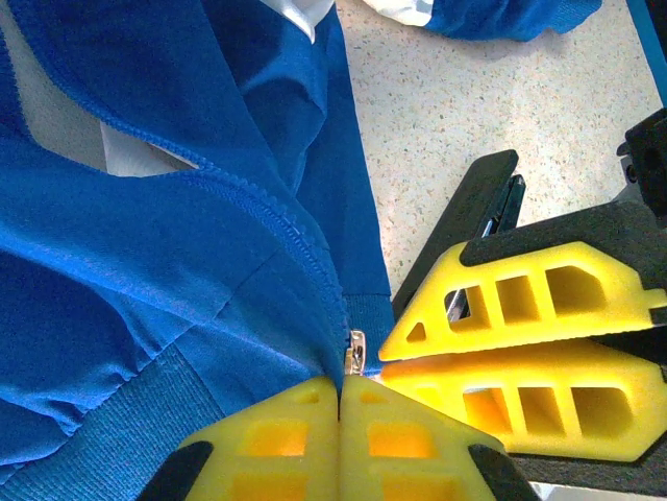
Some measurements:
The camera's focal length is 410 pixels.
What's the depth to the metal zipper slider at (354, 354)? 9.9 cm from the camera.
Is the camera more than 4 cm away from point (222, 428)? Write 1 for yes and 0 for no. 1
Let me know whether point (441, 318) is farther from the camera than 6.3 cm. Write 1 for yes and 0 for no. 1
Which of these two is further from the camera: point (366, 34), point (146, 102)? Point (366, 34) is more distant.
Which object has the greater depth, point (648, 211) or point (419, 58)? Point (419, 58) is further.
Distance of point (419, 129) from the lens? The camera is 29.3 cm from point (419, 129).
